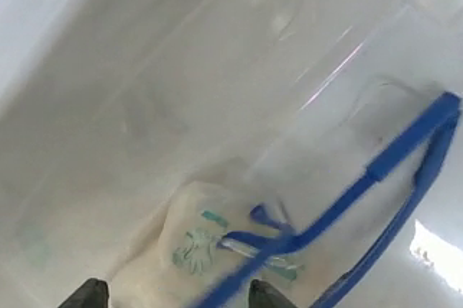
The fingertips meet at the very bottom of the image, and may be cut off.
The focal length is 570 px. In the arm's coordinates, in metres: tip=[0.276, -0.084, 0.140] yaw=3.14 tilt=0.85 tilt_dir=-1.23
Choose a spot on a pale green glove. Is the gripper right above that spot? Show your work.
Pale green glove: at (194, 255)
Where the gripper would land: (264, 251)
Offset right in the image ≈ -0.024 m
Offset up in the image ≈ 0.000 m
Image right, in the arm's axes = (cos(yaw), sin(yaw)) = (cos(3.14), sin(3.14)) = (-1.000, 0.002)
Image up, in the arm's axes = (-sin(yaw), cos(yaw)) = (-0.002, -1.000)
Move = offset right · image right + offset up · image up = -0.024 · (-1.000, 0.002) + 0.000 · (-0.002, -1.000) = (0.024, 0.000) m
New position = tip + move = (0.276, -0.084) + (0.024, 0.000) = (0.300, -0.084) m
Length of the move = √(0.024² + 0.000²) = 0.024 m
Lined up (within 0.02 m)? 0.024 ≥ 0.02, so no
